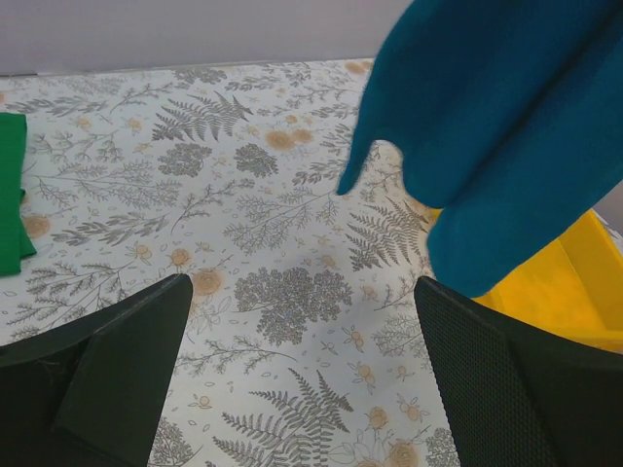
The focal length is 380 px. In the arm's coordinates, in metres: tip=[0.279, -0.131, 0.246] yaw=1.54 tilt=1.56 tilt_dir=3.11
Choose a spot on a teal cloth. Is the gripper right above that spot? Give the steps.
Teal cloth: pixel (537, 150)
Spot straight below the gripper: (225, 420)
Offset right in the image ~ 0.120 m
Offset up in the image ~ 0.085 m
Image right, in the arm's axes = (cos(yaw), sin(yaw)) = (cos(1.54), sin(1.54)) = (0.031, 1.000)
Image up, in the arm's axes = (-sin(yaw), cos(yaw)) = (-1.000, 0.031)
Move = offset right * image right + offset up * image up = 0.120 * (0.031, 1.000) + 0.085 * (-1.000, 0.031) = (-0.081, 0.123) m
Goal = tip + move = (0.279, -0.131) + (-0.081, 0.123) = (0.198, -0.008) m
Distance to move = sqrt((-0.081)**2 + 0.123**2) = 0.147 m
Lined up (within 0.02 m)? 0.147 >= 0.02, so no
